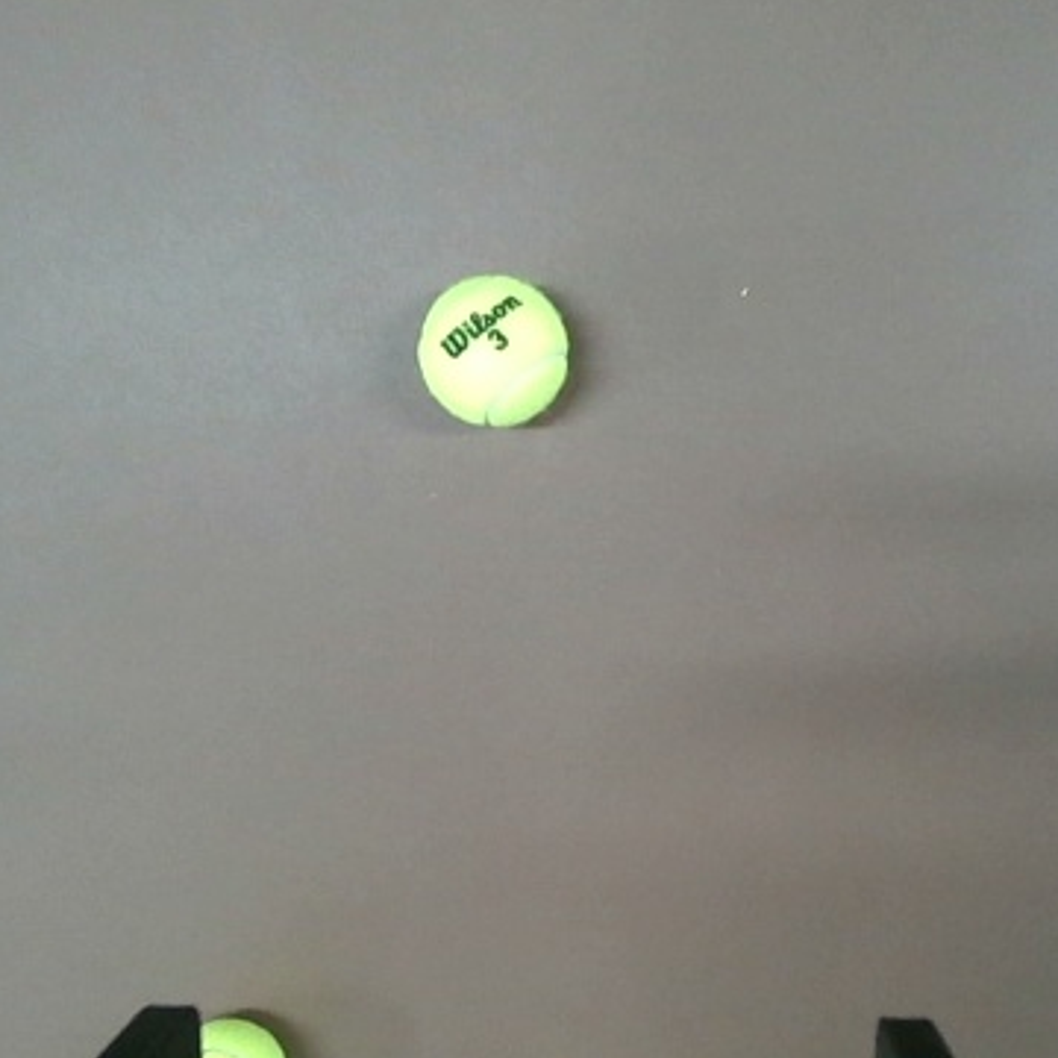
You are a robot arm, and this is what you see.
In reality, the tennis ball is 6.7 cm wide.
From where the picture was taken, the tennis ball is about 50.1 cm away.
